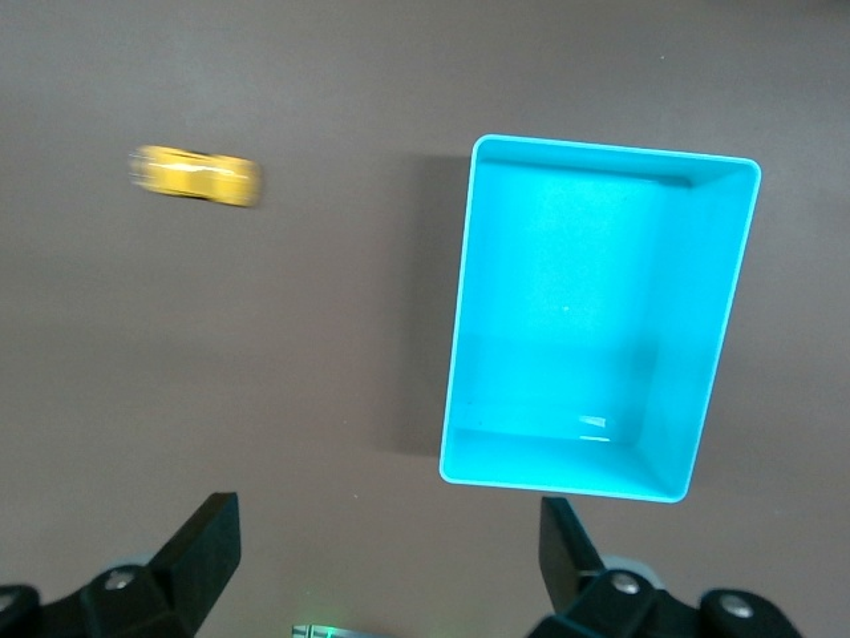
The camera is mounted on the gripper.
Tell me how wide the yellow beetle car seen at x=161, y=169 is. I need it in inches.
1.7 inches
